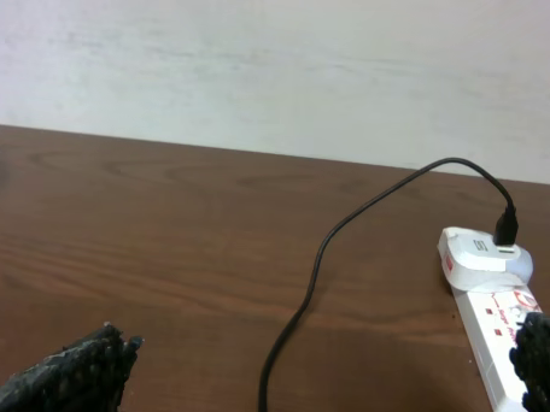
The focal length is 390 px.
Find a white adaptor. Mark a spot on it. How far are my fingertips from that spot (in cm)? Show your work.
Where the fingertips would meet: pixel (309, 358), depth ≈ 9.5 cm
White adaptor: pixel (489, 270), depth ≈ 32.2 cm
Forward = object depth − fingertip depth = 32.2 − 9.5 = 22.7 cm
Right of the fingertips ≈ 14.8 cm
Down from the fingertips ≈ 1.1 cm
Distance = √(forward² + right² + down²) = √(22.7² + 14.8² + 1.1²) = 27.1 cm
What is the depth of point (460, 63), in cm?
53.4
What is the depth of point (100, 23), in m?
0.552
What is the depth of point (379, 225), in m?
0.465
